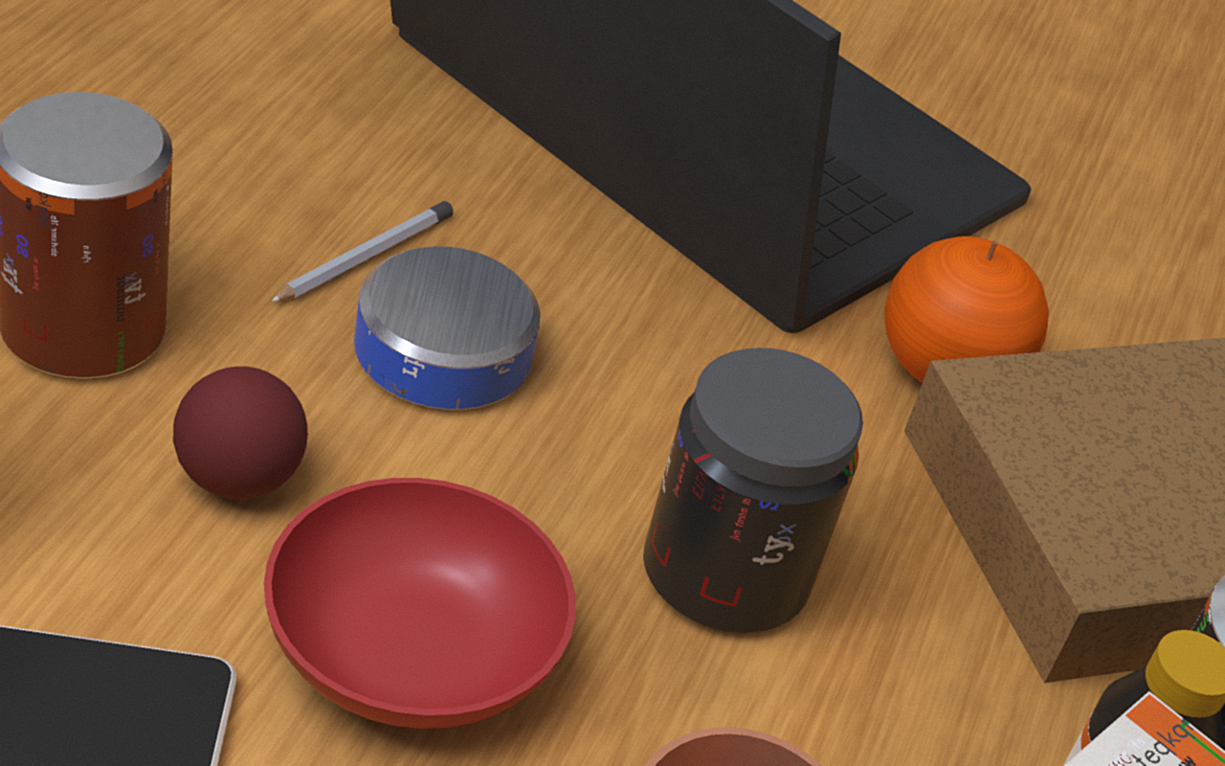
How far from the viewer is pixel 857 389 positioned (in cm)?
99.5

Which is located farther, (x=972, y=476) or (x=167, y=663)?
(x=972, y=476)

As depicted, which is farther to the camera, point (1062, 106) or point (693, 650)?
point (1062, 106)

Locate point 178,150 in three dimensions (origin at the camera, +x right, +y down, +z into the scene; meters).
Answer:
(-0.224, -0.120, 1.038)

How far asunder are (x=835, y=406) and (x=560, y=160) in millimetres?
323

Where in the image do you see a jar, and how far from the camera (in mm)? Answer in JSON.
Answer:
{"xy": [752, 489], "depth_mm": 802}

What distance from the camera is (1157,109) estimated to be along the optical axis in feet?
4.072

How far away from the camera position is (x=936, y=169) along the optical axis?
1128 millimetres

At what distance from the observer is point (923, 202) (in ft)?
3.615

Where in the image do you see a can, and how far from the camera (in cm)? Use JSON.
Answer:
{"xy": [83, 234], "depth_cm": 84.3}

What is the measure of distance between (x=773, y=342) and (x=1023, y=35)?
0.380m

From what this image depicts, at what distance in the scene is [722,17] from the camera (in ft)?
2.970

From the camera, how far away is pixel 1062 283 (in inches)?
42.92

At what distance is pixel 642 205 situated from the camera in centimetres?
105.0

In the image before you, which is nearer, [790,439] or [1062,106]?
[790,439]

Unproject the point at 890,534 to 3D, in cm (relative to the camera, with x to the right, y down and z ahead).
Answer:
(12.8, 7.0, 92.4)

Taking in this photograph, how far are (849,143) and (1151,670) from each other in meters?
0.470

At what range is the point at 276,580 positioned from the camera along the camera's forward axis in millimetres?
800

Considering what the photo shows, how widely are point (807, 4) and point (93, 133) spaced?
0.544 metres
